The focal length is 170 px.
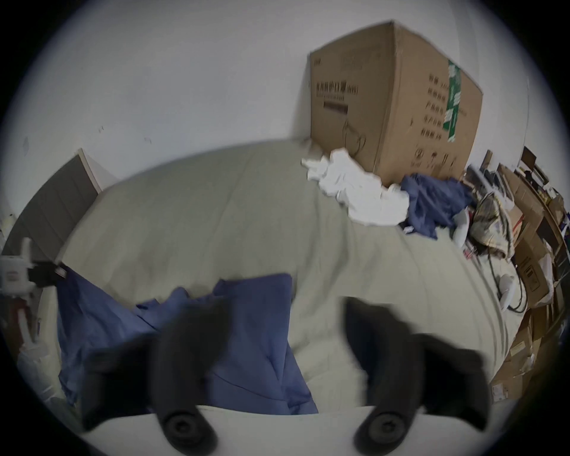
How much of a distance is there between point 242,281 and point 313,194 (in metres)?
0.288

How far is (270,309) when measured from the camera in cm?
21.6

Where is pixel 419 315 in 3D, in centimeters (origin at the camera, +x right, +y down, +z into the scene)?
(22.5, 14.5, 19.7)

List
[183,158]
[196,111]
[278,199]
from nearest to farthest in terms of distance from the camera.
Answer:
[278,199] < [196,111] < [183,158]

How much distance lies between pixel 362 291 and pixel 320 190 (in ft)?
0.958

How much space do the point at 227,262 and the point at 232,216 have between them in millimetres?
127

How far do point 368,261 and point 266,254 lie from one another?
0.189 meters

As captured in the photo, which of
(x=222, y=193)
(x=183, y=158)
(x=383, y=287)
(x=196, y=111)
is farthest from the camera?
(x=183, y=158)

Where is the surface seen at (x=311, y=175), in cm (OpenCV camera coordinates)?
(8.3, -16.3, 49.8)

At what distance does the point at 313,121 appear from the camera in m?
0.764

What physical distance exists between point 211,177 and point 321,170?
37.5cm

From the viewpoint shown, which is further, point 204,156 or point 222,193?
point 204,156

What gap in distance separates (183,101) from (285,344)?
102.9 centimetres

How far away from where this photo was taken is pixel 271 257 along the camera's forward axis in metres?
0.300

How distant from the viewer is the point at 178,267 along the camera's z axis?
0.287m

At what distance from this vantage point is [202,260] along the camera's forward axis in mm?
298

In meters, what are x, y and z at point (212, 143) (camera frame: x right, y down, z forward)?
(-0.394, -0.465, 0.795)

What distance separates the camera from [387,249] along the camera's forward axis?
297 mm

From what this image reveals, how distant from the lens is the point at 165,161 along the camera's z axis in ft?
2.559

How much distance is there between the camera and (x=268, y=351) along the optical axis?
179mm

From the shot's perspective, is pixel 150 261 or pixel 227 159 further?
pixel 227 159

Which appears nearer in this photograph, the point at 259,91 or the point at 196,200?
the point at 196,200

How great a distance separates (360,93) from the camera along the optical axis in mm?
349
